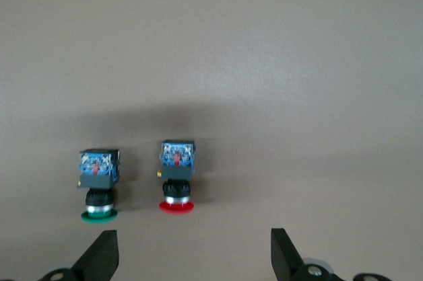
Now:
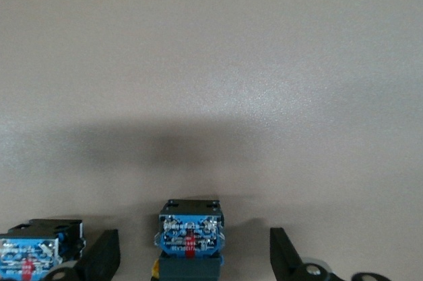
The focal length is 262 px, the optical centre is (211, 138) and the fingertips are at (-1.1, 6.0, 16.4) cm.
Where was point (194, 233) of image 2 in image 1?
[179, 153]
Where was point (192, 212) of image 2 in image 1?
[179, 142]
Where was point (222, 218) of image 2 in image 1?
[194, 147]
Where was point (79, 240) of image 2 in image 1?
[117, 160]
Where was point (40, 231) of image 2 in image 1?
[100, 151]
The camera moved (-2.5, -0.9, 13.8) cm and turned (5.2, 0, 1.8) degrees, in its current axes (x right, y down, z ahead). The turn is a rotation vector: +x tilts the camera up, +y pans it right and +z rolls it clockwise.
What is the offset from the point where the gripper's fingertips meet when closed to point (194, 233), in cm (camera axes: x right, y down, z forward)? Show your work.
Match in image 1: (179, 153)
Lens distortion: small
Without the rotation = (179, 153) rotated by (-5.2, 0, -1.8) degrees = (180, 178)
Parallax in y = 178 - 233 = -55 px
Pixels from centre = 178 - 138 = 40 px
Depth = (focal length · move down - pixels from centre · move ahead) / parallax = (262 · (-0.9) - 40 · 13.8) / (-55) = (-235.8 - 552) / (-55) = -787.8 / (-55) = 14.3 cm
Right of the camera = (x - centre x) · depth / focal length = (194 - 211) · 14.3 / 262 = -0.9 cm
Down from the camera = (y - centre y) · depth / focal length = (233 - 138) · 14.3 / 262 = 5.2 cm
Offset = (right, down, depth) - fingertips = (-0.9, 5.2, 14.3) - (-1.1, 6.0, 16.4) = (0.2, -0.8, -2.1) cm
Is that point where the fingertips would close? maybe
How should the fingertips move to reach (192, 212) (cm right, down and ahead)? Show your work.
Match in image 1: (179, 142)
Lens distortion: small
Without the rotation = (179, 142) rotated by (-5.2, 0, -1.8) degrees = (179, 167)
Parallax in y = 167 - 212 = -45 px
Pixels from centre = 167 - 138 = 29 px
Depth = (focal length · move down - pixels from centre · move ahead) / parallax = (262 · (-0.9) - 29 · 13.8) / (-45) = (-235.8 - 400.2) / (-45) = -636 / (-45) = 14.1 cm
Right of the camera = (x - centre x) · depth / focal length = (192 - 211) · 14.1 / 262 = -1.0 cm
Down from the camera = (y - centre y) · depth / focal length = (212 - 138) · 14.1 / 262 = 4.0 cm
Offset = (right, down, depth) - fingertips = (-1.0, 4.0, 14.1) - (-1.1, 6.0, 16.4) = (0.1, -2.0, -2.3) cm
Is that point where the fingertips would close? no
